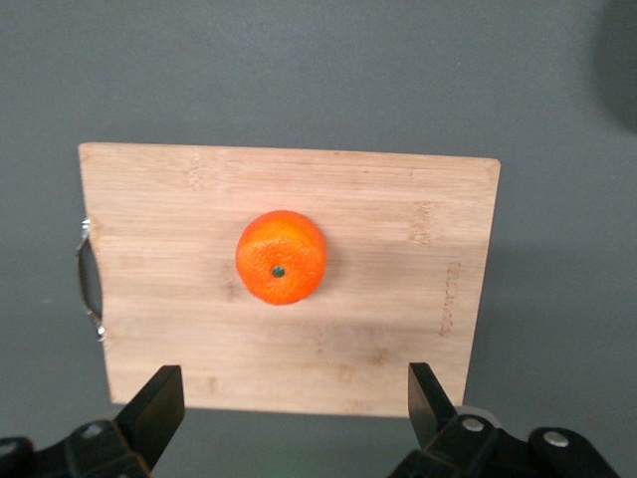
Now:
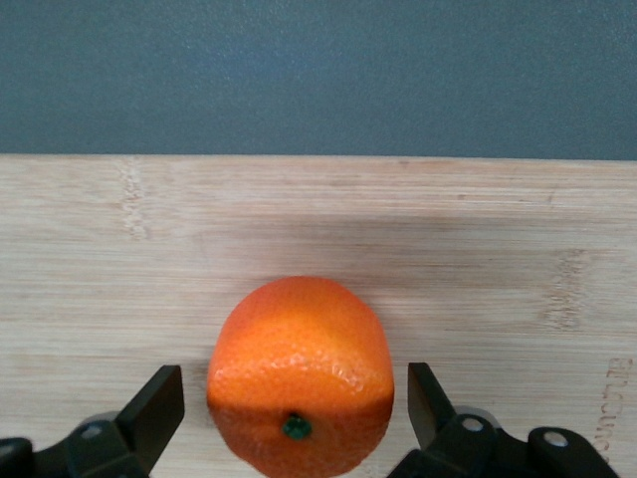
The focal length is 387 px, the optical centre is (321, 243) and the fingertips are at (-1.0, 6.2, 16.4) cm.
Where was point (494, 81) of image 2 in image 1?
[389, 108]
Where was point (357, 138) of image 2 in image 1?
[314, 140]
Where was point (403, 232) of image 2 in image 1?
[336, 190]
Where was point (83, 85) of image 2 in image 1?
[168, 107]
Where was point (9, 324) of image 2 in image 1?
[119, 237]
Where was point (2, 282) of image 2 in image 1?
[117, 213]
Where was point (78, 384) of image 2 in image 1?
[155, 274]
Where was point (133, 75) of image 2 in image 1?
[196, 102]
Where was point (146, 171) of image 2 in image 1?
[203, 154]
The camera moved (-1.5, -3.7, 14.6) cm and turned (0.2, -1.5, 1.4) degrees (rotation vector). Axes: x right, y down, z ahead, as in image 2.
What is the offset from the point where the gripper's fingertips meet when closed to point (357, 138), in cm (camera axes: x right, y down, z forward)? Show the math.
Match in image 1: (314, 140)
Lens distortion: small
With the camera's turn undone = (314, 140) rotated by (-0.2, 1.5, -1.4) degrees = (322, 142)
Disparity in x = 322 − 357 = -35 px
Pixels from centre = 322 − 321 = 1 px
Depth = (focal length × move right − pixels from centre × move ahead) / disparity = (387 × (-1.5) − 1 × 14.6) / (-35) = (-580.5 − 14.6) / (-35) = -595.1 / (-35) = 17.0 cm
Right of the camera = (x − centre x) × depth / focal length = (357 − 321) × 17.0 / 387 = 1.6 cm
Down from the camera = (y − centre y) × depth / focal length = (138 − 243) × 17.0 / 387 = -4.6 cm
Offset = (right, down, depth) − fingertips = (1.6, -4.6, 17.0) − (-1.0, 6.2, 16.4) = (2.6, -10.8, 0.6) cm
If I closed now, would that point be between the fingertips? no
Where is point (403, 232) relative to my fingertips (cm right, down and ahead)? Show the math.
Match in image 1: (336, 190)
Lens distortion: small
With the camera's turn undone = (336, 190) rotated by (-0.2, 1.5, -1.4) degrees = (345, 191)
Disparity in x = 345 − 403 = -58 px
Pixels from centre = 345 − 321 = 24 px
Depth = (focal length × move right − pixels from centre × move ahead) / disparity = (387 × (-1.5) − 24 × 14.6) / (-58) = (-580.5 − 350.4) / (-58) = -930.9 / (-58) = 16.1 cm
Right of the camera = (x − centre x) × depth / focal length = (403 − 321) × 16.1 / 387 = 3.4 cm
Down from the camera = (y − centre y) × depth / focal length = (232 − 243) × 16.1 / 387 = -0.5 cm
Offset = (right, down, depth) − fingertips = (3.4, -0.5, 16.1) − (-1.0, 6.2, 16.4) = (4.4, -6.7, -0.3) cm
If I closed now, would that point be between the fingertips? no
